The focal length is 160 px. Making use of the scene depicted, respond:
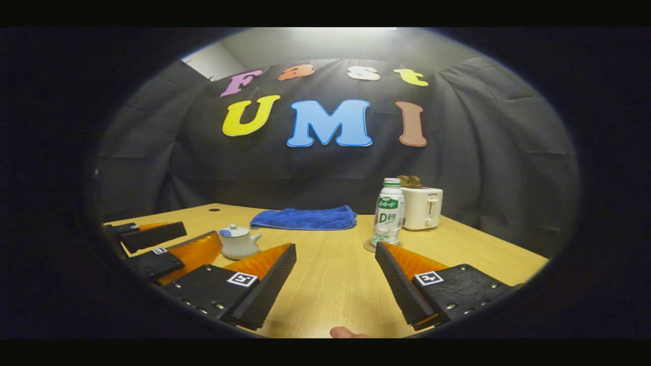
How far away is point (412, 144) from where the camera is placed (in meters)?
0.577

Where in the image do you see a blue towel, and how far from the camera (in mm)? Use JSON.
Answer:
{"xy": [304, 219], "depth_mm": 463}

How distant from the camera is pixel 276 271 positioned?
0.090 metres

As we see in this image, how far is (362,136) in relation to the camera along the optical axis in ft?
1.949

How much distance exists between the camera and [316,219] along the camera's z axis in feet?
1.537

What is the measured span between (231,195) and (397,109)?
38.37 inches

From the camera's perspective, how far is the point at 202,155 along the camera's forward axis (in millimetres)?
582

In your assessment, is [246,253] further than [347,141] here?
No

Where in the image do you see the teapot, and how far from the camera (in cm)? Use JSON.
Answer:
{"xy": [239, 243], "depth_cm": 22.1}

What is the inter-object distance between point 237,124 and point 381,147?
72.9cm

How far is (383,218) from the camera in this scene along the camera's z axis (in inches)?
11.51

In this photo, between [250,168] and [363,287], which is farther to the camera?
[250,168]

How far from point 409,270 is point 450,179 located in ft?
2.531

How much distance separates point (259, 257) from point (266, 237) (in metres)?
0.264

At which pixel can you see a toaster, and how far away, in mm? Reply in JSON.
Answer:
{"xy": [421, 207], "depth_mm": 401}

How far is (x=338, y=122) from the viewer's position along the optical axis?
23.25 inches

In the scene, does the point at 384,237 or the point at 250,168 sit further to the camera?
the point at 250,168

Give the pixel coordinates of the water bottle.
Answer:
(389,212)

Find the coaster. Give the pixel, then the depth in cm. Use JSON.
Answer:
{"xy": [370, 246], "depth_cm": 31.6}

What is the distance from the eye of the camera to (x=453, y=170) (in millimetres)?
561

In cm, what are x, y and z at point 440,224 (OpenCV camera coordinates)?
(40.4, 11.8, 41.1)

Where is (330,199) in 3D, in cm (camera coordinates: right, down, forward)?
(2.1, 1.8, 65.0)
